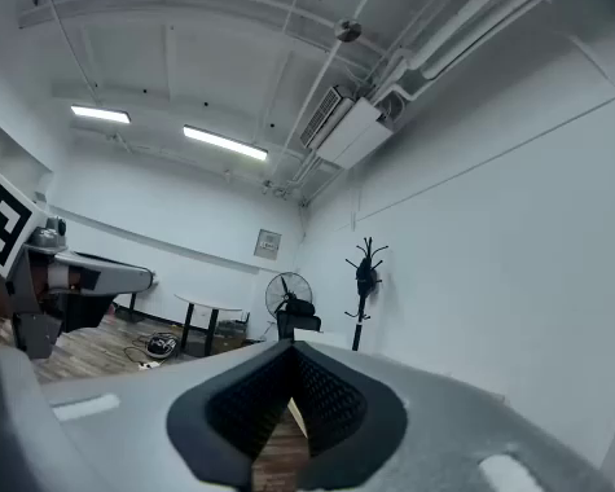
Along the viewing direction, how far away is pixel 193,150 in feet?
Answer:
Roughly 9.4 ft.
What distance separates pixel 139,326 from the camera in feet?
Answer:
Roughly 7.5 ft.
What's the depth to pixel 171,284 in feet?
Answer:
Depth: 9.3 ft.
Report the depth value at pixel 143,253. [feet]
Answer:
It's about 8.8 ft away.
camera to pixel 347,171 distance pls
[feet]
Answer:
9.4 ft.
Camera distance of pixel 171,172 in feet?
Answer:
9.7 ft from the camera.
